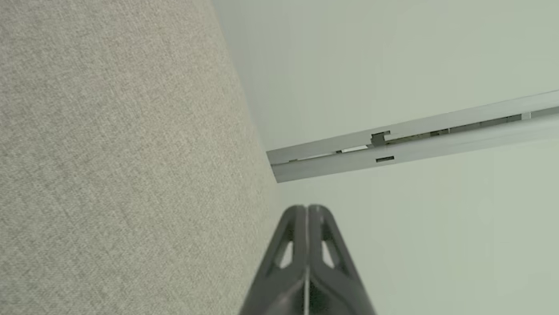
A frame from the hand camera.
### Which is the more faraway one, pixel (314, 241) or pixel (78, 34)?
Pixel (78, 34) is further.

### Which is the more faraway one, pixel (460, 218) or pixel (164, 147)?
Pixel (460, 218) is further.

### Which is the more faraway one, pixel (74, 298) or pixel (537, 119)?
Pixel (537, 119) is further.

